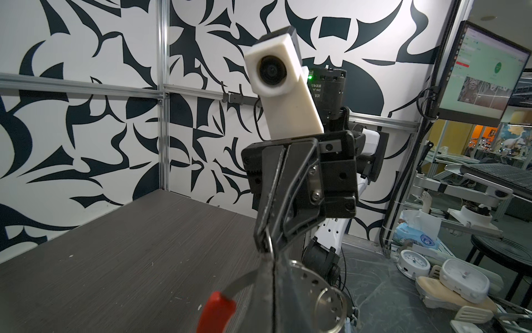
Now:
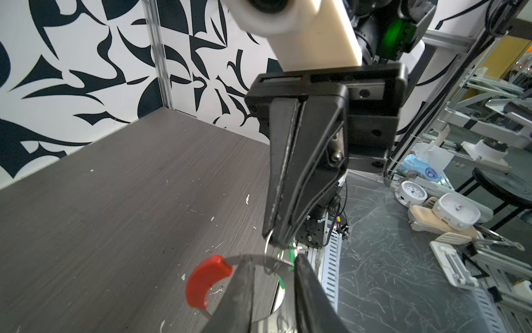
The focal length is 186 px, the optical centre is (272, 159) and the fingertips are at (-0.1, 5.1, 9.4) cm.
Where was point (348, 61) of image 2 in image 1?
[316, 130]
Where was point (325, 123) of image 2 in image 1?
[305, 155]
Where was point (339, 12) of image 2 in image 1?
[308, 92]
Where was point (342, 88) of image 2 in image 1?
[314, 139]
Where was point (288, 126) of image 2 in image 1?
[277, 158]
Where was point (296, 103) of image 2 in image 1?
[282, 148]
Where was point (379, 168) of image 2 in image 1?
[352, 211]
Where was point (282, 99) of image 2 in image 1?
[271, 146]
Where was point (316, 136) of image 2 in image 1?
[299, 163]
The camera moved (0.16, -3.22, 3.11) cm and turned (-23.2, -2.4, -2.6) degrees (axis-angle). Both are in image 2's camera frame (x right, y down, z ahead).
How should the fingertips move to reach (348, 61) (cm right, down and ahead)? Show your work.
Same point in image 1: (316, 130)
Lens distortion: small, but non-square pixels can throw off triangulation
Depth by eye ≈ 10.9 cm
Right of the camera ≈ 4.5 cm
Down from the camera ≈ -5.3 cm
Offset = (right, down, depth) - fingertips = (4.5, -5.3, 10.9) - (-0.1, 5.1, 9.4) = (4.6, -10.4, 1.5) cm
If I closed now, would that point be between the fingertips? no
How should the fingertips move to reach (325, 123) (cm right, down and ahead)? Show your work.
Same point in image 1: (305, 155)
Lens distortion: small, but non-square pixels can throw off triangulation
Depth by eye ≈ 10.1 cm
Right of the camera ≈ 2.9 cm
Down from the camera ≈ -1.8 cm
Offset = (right, down, depth) - fingertips = (2.9, -1.8, 10.1) - (-0.1, 5.1, 9.4) = (3.0, -6.9, 0.7) cm
If I closed now, would that point be between the fingertips? no
